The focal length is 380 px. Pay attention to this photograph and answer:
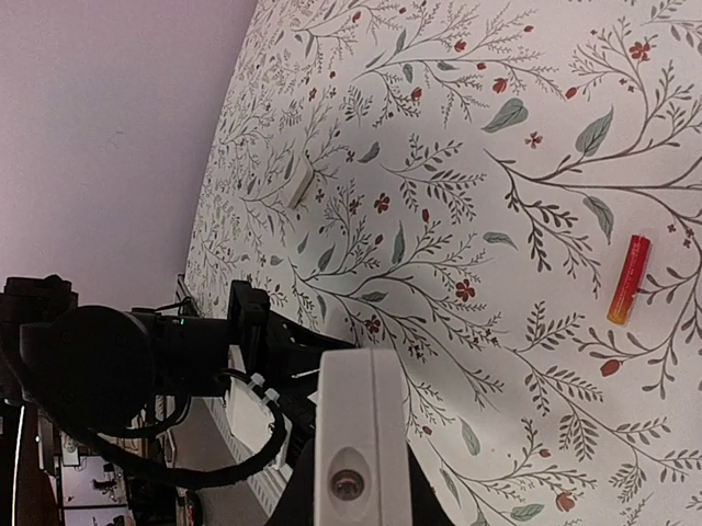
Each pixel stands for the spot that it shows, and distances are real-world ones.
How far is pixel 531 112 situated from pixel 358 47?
0.223m

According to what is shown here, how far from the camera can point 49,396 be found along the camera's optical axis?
121mm

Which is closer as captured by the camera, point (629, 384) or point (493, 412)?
point (629, 384)

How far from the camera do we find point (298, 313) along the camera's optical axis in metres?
0.378

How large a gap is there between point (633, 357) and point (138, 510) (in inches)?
167.33

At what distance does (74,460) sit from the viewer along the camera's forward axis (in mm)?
3007

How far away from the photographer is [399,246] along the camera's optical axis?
276mm

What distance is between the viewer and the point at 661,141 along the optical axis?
0.136 metres

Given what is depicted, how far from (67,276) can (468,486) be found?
836 mm

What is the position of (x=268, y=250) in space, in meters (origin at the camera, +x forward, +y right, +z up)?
(0.445, -0.102, 0.014)

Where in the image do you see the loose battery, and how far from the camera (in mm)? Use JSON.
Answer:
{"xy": [629, 279], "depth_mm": 143}

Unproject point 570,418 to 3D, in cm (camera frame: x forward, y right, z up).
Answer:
(16.3, 11.5, -8.2)

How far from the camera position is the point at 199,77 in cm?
69.8

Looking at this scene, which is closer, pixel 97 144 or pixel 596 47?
pixel 596 47

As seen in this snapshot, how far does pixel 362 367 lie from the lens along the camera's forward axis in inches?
2.48

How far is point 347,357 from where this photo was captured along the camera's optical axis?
0.065 m

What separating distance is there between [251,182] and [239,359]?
0.343 m

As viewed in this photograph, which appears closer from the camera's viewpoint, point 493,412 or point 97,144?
point 493,412
